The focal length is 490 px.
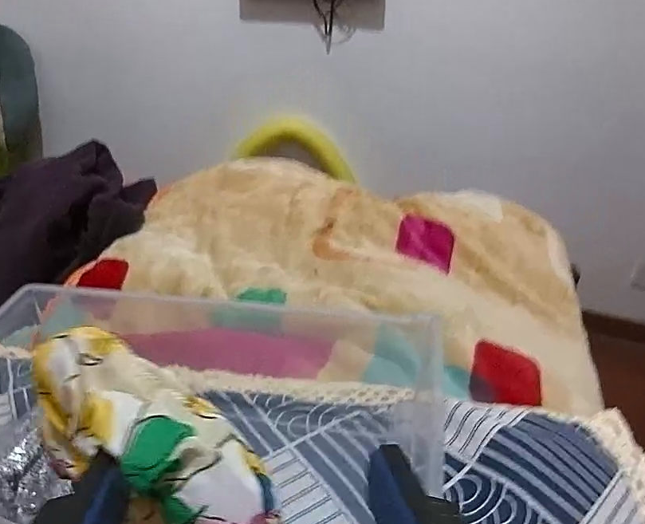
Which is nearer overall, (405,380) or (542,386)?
(405,380)

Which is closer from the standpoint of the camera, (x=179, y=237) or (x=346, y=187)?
(x=179, y=237)

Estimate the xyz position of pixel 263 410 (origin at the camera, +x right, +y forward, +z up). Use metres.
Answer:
(-0.034, 0.284, -0.088)

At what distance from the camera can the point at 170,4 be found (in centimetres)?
133.4

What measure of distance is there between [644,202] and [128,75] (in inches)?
68.57

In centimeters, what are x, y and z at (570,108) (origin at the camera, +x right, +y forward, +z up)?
(76.3, 132.1, 48.7)

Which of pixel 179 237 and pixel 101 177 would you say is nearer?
pixel 179 237

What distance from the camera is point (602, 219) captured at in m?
1.458

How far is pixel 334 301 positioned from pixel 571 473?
0.362 m

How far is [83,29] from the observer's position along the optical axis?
54.42 inches

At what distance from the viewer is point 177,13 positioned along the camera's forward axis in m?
1.347

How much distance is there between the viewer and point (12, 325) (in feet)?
0.850

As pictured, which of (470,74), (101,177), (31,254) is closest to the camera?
(31,254)

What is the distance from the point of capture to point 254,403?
288 mm

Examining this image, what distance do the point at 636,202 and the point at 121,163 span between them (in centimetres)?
175.7

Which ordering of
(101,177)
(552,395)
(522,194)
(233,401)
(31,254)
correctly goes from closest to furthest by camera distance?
(233,401), (552,395), (31,254), (101,177), (522,194)

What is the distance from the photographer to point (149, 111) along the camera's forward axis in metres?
1.506

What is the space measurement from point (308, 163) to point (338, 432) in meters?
1.301

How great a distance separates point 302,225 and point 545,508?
55.1cm

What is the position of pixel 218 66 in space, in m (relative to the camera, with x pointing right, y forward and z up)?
(-0.297, 1.421, 0.613)

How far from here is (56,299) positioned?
275 mm

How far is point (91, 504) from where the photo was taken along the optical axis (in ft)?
0.261

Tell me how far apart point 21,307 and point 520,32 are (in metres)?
1.435
